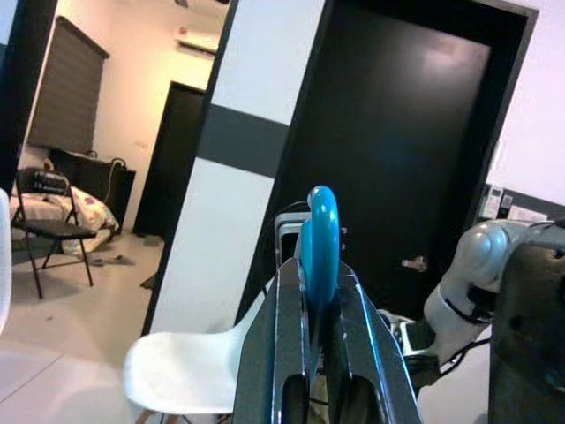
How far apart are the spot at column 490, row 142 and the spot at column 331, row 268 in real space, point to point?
1.392 m
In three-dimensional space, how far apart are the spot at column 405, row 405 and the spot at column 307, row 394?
0.017 m
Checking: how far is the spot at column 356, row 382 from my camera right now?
0.066 m
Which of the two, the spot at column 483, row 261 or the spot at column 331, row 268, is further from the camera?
the spot at column 483, row 261
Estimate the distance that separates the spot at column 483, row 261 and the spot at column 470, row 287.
0.039 m
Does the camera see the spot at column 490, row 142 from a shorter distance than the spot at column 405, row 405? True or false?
false
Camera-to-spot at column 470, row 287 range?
0.343 m
